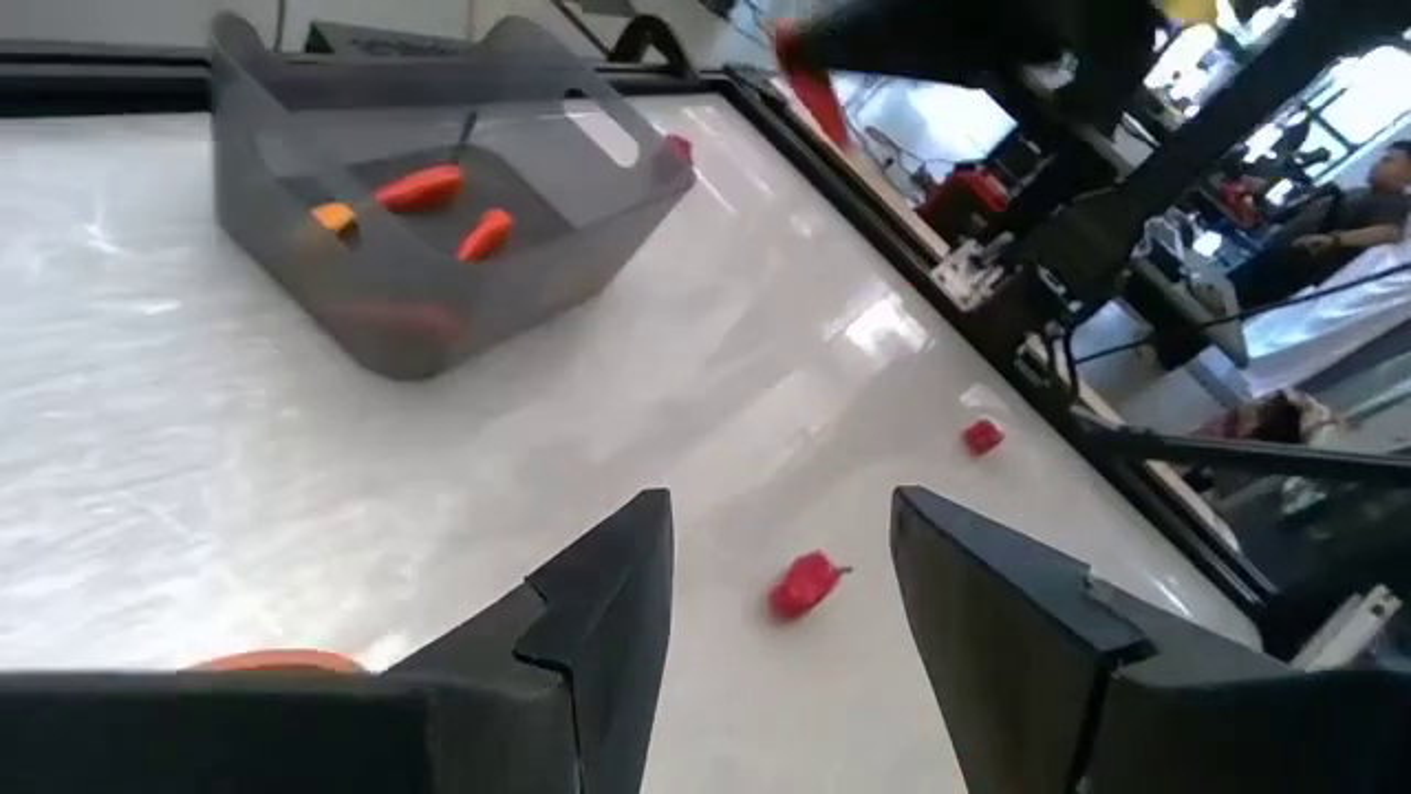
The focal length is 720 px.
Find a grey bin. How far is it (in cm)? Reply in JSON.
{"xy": [356, 142], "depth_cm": 36.6}
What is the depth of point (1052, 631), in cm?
6.4
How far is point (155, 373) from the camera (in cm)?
24.8
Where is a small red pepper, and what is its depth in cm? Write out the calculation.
Position in the image: (810, 576)
Opposite edges: (774, 614), (827, 561)
Size in the image = √((827 − 774)² + (614 − 561)²) = 75 px
Real size ≈ 3.7 cm
Distance = focal length × real size ÷ size in the image = 720 × 3.7 ÷ 75 = 35.5 cm
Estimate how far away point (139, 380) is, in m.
0.244
